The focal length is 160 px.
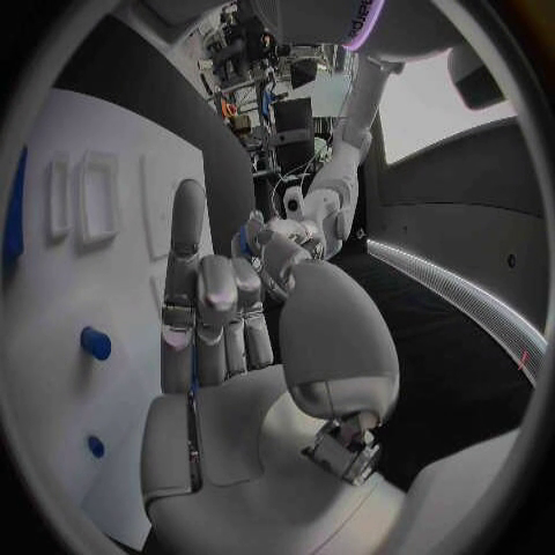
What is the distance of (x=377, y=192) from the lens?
90.54 inches

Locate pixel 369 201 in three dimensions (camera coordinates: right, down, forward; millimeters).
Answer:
(1916, -1211, 2660)

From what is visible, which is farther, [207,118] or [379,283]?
[379,283]

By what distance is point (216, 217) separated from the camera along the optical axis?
1.170 feet

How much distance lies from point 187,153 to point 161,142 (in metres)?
0.07

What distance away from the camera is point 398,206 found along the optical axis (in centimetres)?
181.0

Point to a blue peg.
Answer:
(95,342)

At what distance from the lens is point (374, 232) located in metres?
2.73

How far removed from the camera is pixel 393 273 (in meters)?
2.05

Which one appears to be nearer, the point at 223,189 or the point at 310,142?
the point at 223,189

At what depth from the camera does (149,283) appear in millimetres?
158

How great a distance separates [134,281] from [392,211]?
288.3 centimetres

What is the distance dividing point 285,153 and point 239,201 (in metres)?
0.91

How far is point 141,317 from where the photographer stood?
0.14 m

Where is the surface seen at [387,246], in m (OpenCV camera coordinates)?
(2.001, -0.426, 2.301)

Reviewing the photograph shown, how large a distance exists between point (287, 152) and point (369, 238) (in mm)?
2656

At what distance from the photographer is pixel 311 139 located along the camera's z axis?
3.421 feet

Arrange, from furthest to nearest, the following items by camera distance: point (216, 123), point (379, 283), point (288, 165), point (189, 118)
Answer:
point (379, 283) > point (288, 165) > point (216, 123) > point (189, 118)
